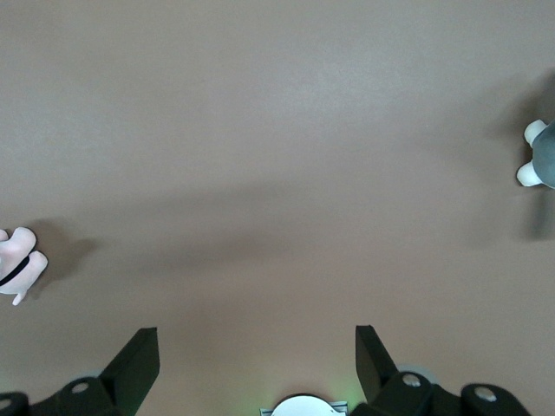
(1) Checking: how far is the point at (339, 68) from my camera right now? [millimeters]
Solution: 563 millimeters.
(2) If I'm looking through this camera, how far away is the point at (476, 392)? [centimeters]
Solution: 9.6 centimeters.
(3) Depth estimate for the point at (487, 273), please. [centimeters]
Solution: 63.7 centimeters.
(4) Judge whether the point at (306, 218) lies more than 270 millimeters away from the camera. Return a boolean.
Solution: True
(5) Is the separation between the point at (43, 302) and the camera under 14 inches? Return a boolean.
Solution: False
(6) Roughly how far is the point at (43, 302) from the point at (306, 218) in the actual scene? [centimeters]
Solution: 56.1 centimeters.
